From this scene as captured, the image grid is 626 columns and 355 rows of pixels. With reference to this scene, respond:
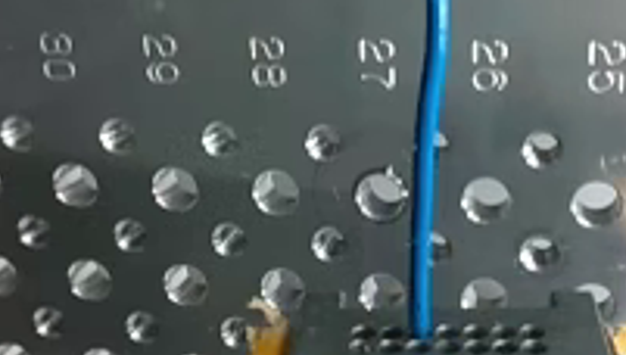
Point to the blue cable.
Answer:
(437, 63)

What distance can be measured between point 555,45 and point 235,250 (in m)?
0.073

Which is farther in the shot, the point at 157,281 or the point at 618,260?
the point at 157,281

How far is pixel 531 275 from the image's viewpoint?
0.560 ft

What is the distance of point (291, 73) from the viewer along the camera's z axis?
0.562 feet

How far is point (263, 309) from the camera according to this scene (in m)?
0.185

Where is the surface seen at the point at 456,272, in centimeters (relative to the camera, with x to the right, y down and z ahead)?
(2.7, 1.8, 17.4)

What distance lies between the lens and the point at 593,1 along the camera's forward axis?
0.154 meters

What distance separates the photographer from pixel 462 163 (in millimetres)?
168

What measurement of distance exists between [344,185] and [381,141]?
1.1cm

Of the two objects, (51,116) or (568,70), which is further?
(51,116)

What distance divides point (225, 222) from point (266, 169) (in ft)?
0.046

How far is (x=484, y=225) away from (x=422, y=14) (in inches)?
1.57

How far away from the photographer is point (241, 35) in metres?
0.172

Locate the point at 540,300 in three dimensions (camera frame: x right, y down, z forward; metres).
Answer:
(0.043, 0.023, 0.172)

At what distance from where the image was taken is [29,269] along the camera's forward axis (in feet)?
0.651

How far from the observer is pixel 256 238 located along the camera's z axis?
18.3 cm
